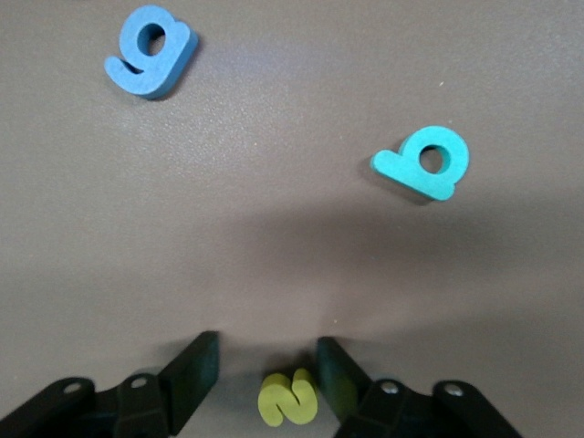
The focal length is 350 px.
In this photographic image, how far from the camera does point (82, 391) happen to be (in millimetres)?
102

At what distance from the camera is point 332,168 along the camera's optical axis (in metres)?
0.139

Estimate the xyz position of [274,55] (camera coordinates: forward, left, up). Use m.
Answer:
(0.135, 0.008, 0.064)

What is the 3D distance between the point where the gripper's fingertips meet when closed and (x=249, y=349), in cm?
1.7

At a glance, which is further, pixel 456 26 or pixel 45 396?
pixel 456 26

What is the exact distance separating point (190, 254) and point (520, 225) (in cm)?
13.3

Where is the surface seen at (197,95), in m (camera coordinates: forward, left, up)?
(0.139, 0.038, 0.049)

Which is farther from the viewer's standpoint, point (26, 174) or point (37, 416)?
point (26, 174)

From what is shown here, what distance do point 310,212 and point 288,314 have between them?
0.044m

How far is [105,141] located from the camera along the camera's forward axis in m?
0.143

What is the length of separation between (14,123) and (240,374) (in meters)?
0.141

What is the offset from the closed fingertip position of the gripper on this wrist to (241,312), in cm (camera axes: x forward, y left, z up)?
(-1.6, 1.1, 2.1)

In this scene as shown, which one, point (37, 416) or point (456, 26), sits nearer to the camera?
point (37, 416)

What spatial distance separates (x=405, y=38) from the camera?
0.431ft

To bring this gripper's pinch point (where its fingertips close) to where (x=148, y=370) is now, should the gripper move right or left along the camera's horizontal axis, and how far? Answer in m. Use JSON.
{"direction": "left", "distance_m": 0.054}

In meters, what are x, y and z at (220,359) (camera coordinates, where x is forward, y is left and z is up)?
(0.151, 0.032, -0.060)

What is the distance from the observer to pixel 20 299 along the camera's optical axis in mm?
154

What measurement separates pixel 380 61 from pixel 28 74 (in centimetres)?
14.0

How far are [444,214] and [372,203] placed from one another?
0.029 meters

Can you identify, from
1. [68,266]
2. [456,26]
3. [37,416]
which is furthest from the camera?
[68,266]

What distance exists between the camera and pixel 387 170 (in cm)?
13.0

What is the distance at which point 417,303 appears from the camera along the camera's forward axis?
143mm

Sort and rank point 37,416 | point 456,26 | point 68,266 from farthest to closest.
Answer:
point 68,266, point 456,26, point 37,416

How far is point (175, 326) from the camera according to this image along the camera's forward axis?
151mm

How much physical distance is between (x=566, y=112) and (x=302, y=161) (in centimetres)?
10.0

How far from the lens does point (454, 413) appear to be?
0.312ft
